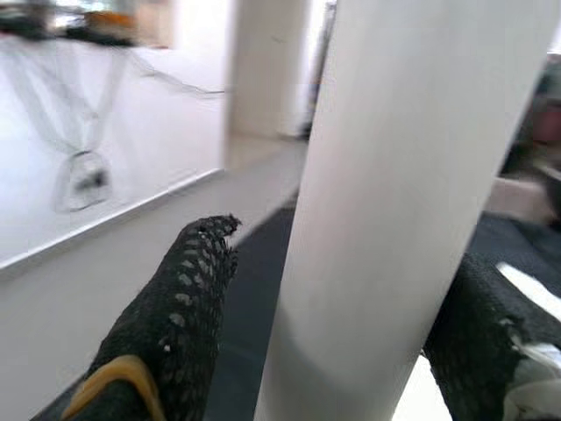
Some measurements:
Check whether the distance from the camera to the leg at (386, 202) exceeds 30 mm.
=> Yes
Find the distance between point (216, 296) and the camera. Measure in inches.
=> Approximately 3.0 in
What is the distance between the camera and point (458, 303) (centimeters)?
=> Approximately 7.0 cm
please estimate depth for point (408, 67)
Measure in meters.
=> Approximately 0.053 m
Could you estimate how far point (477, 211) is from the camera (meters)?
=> Approximately 0.063 m
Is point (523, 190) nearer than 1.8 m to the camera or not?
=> Yes
